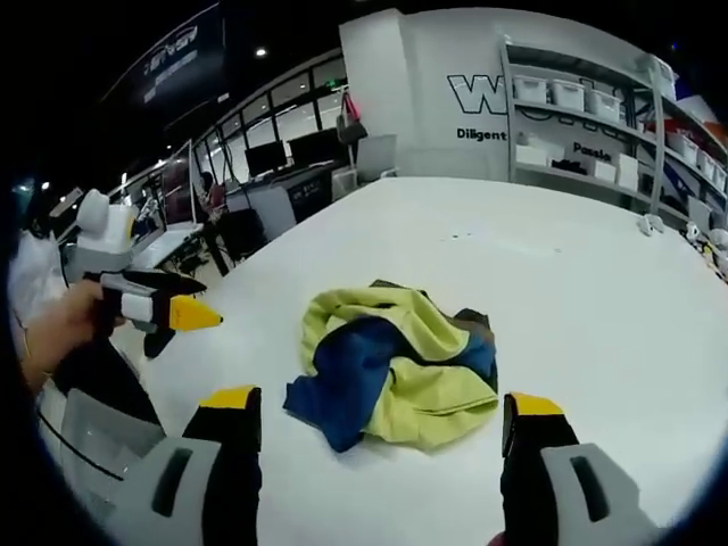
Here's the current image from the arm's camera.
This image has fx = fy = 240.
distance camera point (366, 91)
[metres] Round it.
Around 1.93m.
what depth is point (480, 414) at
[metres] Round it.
Around 0.18m.
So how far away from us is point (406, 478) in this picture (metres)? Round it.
About 0.16m from the camera.
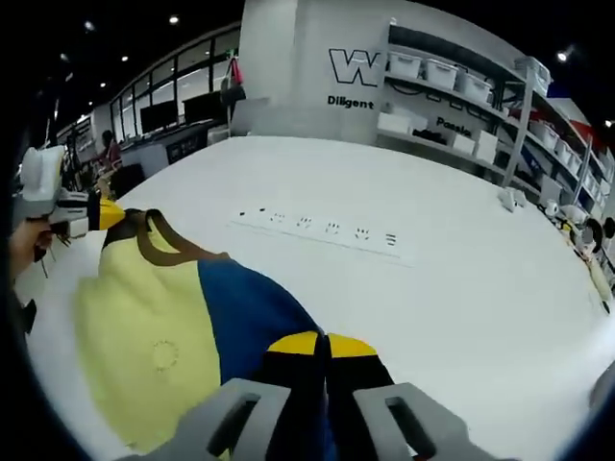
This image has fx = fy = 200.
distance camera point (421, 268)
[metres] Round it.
Around 0.24m.
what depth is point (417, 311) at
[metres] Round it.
Around 0.19m.
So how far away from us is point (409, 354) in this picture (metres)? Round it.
About 0.15m from the camera.
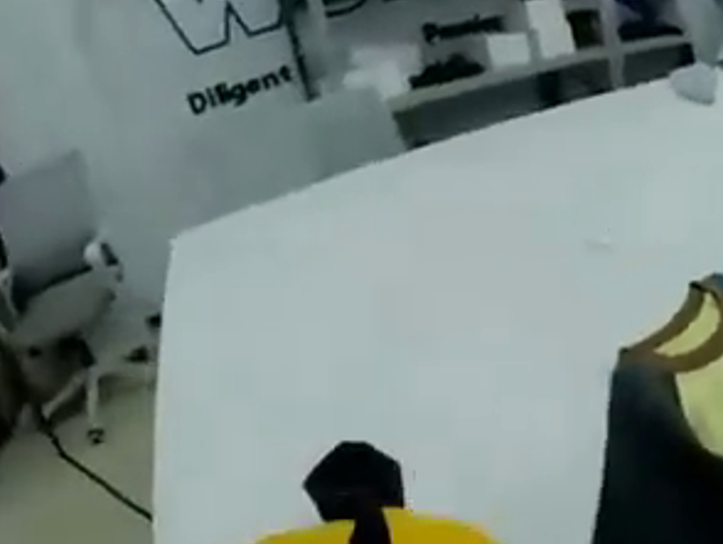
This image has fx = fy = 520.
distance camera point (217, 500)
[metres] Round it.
Around 0.21m.
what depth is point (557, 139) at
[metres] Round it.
Around 0.41m.
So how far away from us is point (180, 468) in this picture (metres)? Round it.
About 0.23m from the camera.
